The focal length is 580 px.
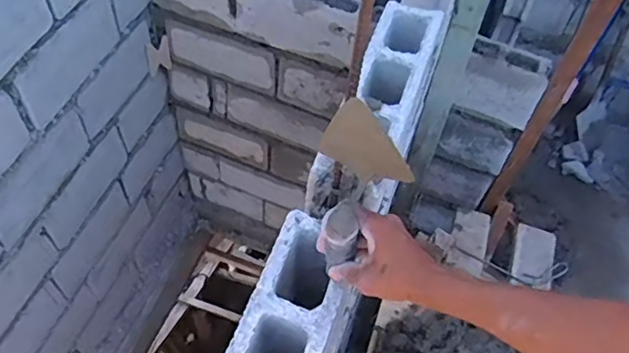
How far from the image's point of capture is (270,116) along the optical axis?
2.053 metres

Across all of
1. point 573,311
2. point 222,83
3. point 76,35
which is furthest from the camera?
point 222,83

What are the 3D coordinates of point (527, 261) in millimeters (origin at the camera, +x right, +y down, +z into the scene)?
(550, 220, 1491)

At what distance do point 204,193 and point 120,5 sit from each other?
111.5cm

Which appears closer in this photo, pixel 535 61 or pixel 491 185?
pixel 535 61

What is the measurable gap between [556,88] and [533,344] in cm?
109.8

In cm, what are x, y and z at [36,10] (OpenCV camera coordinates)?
(-66.6, -39.7, 138.3)

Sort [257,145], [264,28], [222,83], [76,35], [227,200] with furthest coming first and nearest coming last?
[227,200], [257,145], [222,83], [264,28], [76,35]

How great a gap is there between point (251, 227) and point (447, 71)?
1.419 meters

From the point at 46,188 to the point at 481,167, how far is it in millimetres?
1300

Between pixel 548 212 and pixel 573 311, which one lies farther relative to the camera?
pixel 548 212

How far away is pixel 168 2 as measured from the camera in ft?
5.966

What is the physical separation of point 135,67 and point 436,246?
3.672 feet

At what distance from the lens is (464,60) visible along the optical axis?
5.004ft

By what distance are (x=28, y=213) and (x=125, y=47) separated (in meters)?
0.576

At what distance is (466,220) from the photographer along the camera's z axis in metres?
1.552

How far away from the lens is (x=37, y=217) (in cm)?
166.1

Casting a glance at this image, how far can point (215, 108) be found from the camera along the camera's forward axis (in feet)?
7.007

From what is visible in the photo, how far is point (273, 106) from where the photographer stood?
6.560ft

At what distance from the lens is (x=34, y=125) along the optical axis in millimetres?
1517

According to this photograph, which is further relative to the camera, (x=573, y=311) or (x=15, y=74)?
(x=15, y=74)

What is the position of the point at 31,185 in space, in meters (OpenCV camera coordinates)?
(-0.782, 0.026, 1.595)

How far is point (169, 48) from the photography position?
6.434 feet
